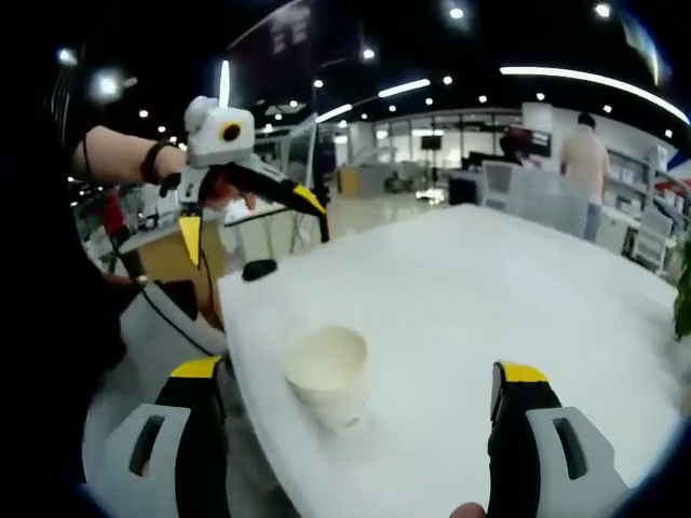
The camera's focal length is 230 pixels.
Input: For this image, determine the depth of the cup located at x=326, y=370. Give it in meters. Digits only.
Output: 0.164
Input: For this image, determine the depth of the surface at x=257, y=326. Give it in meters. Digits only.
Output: 0.368
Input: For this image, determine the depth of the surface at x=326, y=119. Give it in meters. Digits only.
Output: 5.198
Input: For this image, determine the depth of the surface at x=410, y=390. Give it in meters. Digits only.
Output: 0.245
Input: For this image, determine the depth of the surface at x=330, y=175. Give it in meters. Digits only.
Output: 5.786
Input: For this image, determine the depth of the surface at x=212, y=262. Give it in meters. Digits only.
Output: 1.629
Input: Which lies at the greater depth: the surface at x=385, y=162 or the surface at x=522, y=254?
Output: surface at x=385, y=162
